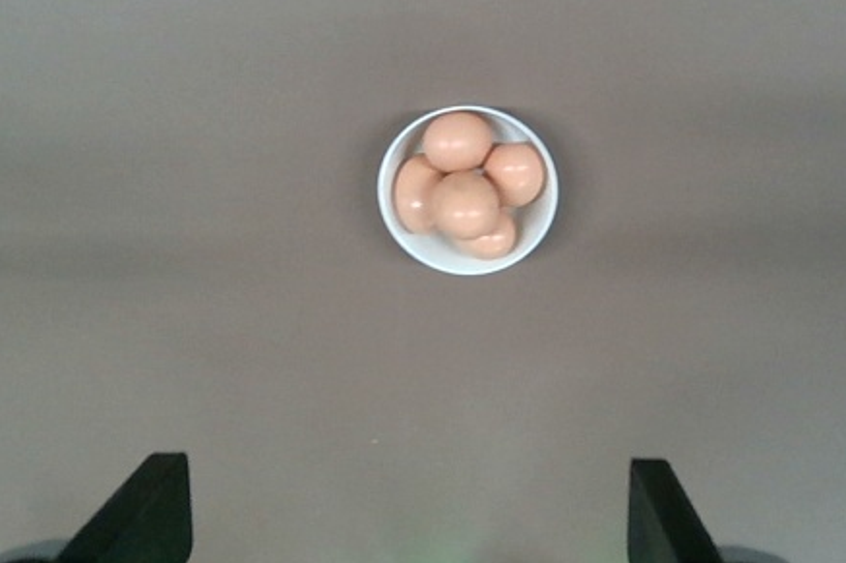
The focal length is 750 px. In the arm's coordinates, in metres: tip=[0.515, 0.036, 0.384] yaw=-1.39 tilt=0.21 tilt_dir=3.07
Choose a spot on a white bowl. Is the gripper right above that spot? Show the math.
White bowl: at (436, 252)
Going straight down, the gripper lands at: (470, 131)
Gap right in the image ~ -0.025 m
Gap up in the image ~ -0.087 m
Image right, in the arm's axes = (cos(yaw), sin(yaw)) = (cos(-1.39), sin(-1.39)) = (0.180, -0.984)
Image up, in the arm's axes = (-sin(yaw), cos(yaw)) = (0.984, 0.180)
Move = gap right * image right + gap up * image up = -0.025 * (0.180, -0.984) + (-0.087) * (0.984, 0.180) = (-0.090, 0.009) m
New position = tip + move = (0.515, 0.036) + (-0.090, 0.009) = (0.425, 0.045) m
Length of the move = sqrt((-0.090)**2 + 0.009**2) = 0.090 m
Lined up (within 0.02 m)? 0.090 >= 0.02, so no
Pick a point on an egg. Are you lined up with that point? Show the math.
Egg: at (457, 140)
Going straight down, the gripper lands at: (470, 131)
Gap right in the image ~ -0.008 m
Gap up in the image ~ -0.005 m
Image right, in the arm's axes = (cos(yaw), sin(yaw)) = (cos(-1.39), sin(-1.39)) = (0.180, -0.984)
Image up, in the arm's axes = (-sin(yaw), cos(yaw)) = (0.984, 0.180)
Move = gap right * image right + gap up * image up = -0.008 * (0.180, -0.984) + (-0.005) * (0.984, 0.180) = (-0.006, 0.007) m
New position = tip + move = (0.515, 0.036) + (-0.006, 0.007) = (0.509, 0.043) m
Length of the move = sqrt((-0.006)**2 + 0.007**2) = 0.009 m
Lined up (within 0.02 m)? 0.009 < 0.02, so yes
